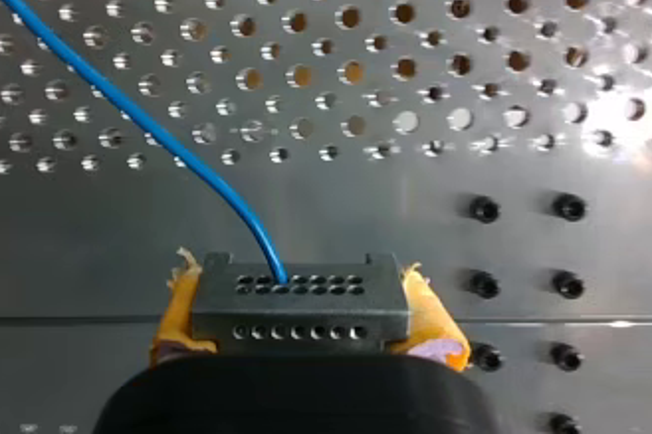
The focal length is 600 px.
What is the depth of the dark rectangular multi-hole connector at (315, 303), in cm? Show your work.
Actual size ≈ 4.0 cm
Opposite edges: (195, 303), (405, 303)
Apparent size = 405 - 195 = 210 px
Depth = focal length * actual size / apparent size = 600 * 4.0 / 210 = 11.4 cm
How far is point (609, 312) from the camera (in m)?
0.231
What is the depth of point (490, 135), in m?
0.224
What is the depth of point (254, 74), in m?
0.233
